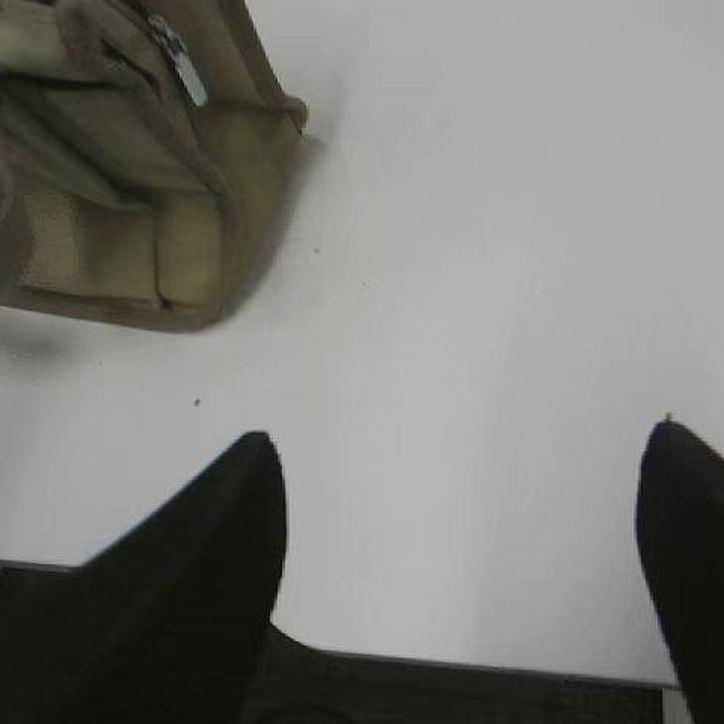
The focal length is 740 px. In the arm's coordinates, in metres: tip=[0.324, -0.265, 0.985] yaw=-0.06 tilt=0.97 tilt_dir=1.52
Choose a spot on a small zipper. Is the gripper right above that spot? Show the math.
Small zipper: pixel (177, 59)
Spot straight below the gripper: (462, 672)
Gap right in the image ≈ -0.114 m
Gap up in the image ≈ 0.219 m
Image right, in the arm's axes = (cos(yaw), sin(yaw)) = (cos(-0.06), sin(-0.06)) = (0.998, -0.060)
Image up, in the arm's axes = (-sin(yaw), cos(yaw)) = (0.060, 0.998)
Move = gap right * image right + gap up * image up = -0.114 * (0.998, -0.060) + 0.219 * (0.060, 0.998) = (-0.101, 0.225) m
Goal = tip + move = (0.324, -0.265) + (-0.101, 0.225) = (0.223, -0.040) m
Distance to move = sqrt((-0.101)^2 + 0.225^2) = 0.247 m
Lined up (within 0.02 m)? 0.247 >= 0.02, so no
